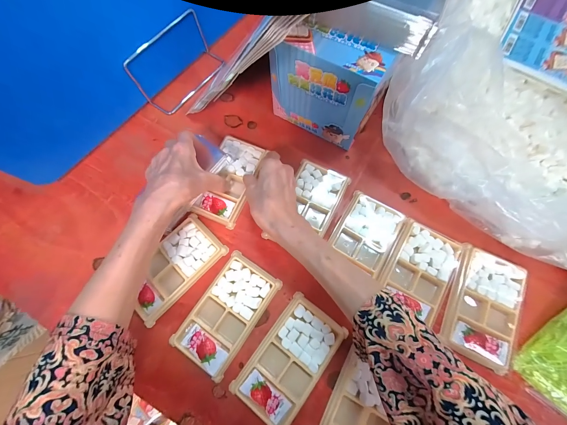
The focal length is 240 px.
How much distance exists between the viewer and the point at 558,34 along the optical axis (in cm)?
33.6

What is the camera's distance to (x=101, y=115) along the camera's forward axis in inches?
15.58

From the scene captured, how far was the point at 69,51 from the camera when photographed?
1.134ft

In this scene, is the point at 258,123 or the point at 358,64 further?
the point at 258,123

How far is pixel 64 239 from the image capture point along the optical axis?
1.158 ft

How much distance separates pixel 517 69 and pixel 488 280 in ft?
0.97

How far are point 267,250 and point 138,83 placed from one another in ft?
1.11

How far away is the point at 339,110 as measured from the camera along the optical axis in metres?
0.32

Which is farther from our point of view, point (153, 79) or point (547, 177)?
point (153, 79)

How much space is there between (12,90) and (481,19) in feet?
2.17

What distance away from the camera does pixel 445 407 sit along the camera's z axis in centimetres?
16.9

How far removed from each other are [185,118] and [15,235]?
30.6cm

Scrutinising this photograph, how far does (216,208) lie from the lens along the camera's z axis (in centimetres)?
34.9

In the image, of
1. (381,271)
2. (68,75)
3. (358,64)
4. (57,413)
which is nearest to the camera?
(57,413)

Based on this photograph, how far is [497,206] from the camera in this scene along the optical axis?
0.28m

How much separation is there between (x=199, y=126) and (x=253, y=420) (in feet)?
1.39

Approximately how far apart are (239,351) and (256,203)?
18.8 cm

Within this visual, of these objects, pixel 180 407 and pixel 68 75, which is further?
pixel 68 75

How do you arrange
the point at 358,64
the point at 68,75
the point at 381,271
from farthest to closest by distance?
the point at 68,75 → the point at 381,271 → the point at 358,64

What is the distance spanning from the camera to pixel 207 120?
16.08 inches

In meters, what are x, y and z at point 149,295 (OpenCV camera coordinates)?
(-0.174, 0.108, 0.311)

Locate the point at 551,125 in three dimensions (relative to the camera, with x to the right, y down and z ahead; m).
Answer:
(0.377, -0.122, 0.336)

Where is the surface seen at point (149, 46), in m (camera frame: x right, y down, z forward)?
(-0.208, -0.259, 0.372)
